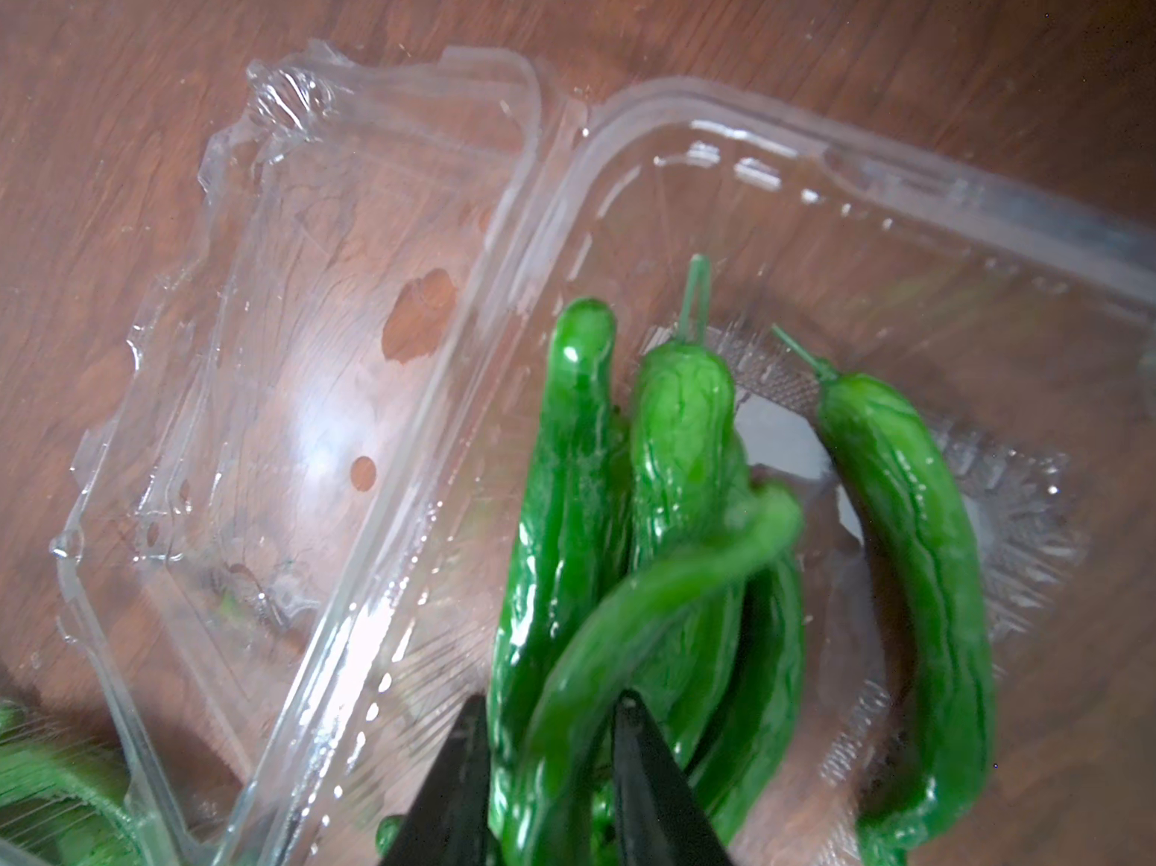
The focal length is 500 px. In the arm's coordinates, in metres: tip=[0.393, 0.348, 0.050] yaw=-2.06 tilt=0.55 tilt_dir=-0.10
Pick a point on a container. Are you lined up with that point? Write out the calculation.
Container: at (285, 541)
Where the gripper would land: (597, 661)
Offset right in the image ≈ -0.095 m
Offset up in the image ≈ 0.025 m
Image right, in the arm's axes = (cos(yaw), sin(yaw)) = (cos(-2.06), sin(-2.06)) = (-0.470, -0.883)
Image up, in the arm's axes = (-sin(yaw), cos(yaw)) = (0.883, -0.470)
Move = offset right × image right + offset up × image up = -0.095 × (-0.470, -0.883) + 0.025 × (0.883, -0.470) = (0.067, 0.072) m
New position = tip + move = (0.393, 0.348) + (0.067, 0.072) = (0.460, 0.420) m
Distance to move = √(0.067² + 0.072²) = 0.098 m
Lined up (within 0.02 m)? 0.098 ≥ 0.02, so no
